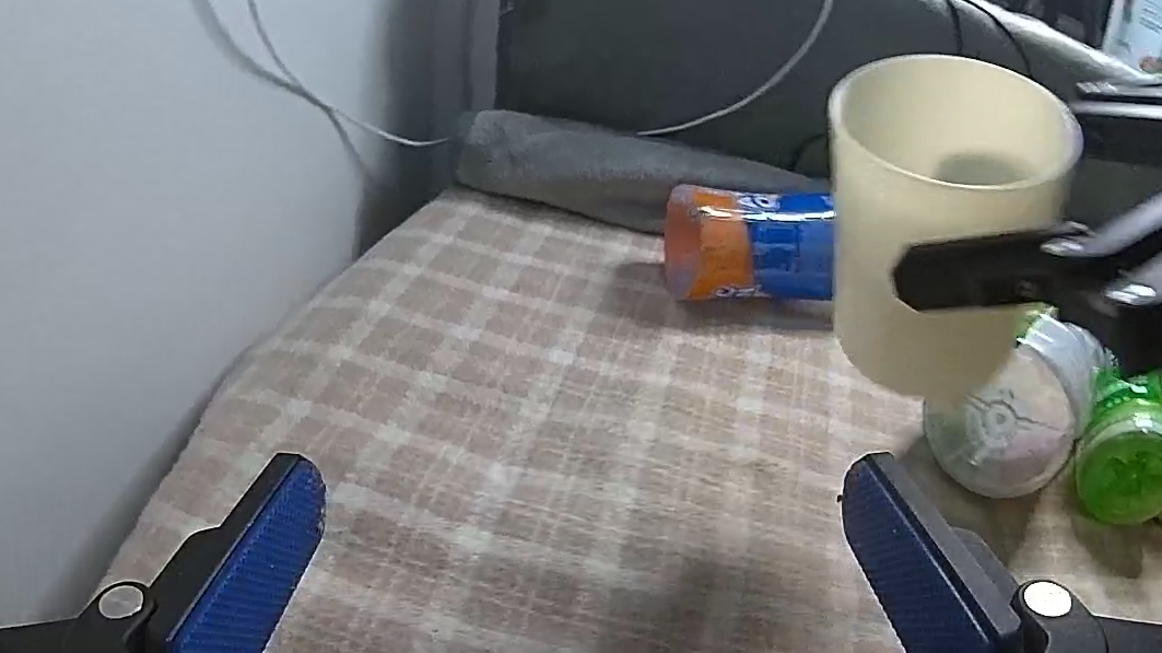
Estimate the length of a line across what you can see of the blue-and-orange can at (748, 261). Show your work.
True size ≈ 5.8 cm
Edge pixels: (748, 298), (749, 193)
Apparent size = sqrt((749 - 748)^2 + (298 - 193)^2) = 105 px
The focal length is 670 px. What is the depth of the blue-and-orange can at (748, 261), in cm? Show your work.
Depth = focal length * true size / apparent size = 670 * 5.8 / 105 = 37.0 cm
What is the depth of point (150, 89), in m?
0.232
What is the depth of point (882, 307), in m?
0.176
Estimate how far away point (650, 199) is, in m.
0.432
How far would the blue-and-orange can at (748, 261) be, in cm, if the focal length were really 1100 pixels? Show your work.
Depth = focal length * true size / apparent size = 1100 * 5.8 / 105 = 60.8 cm
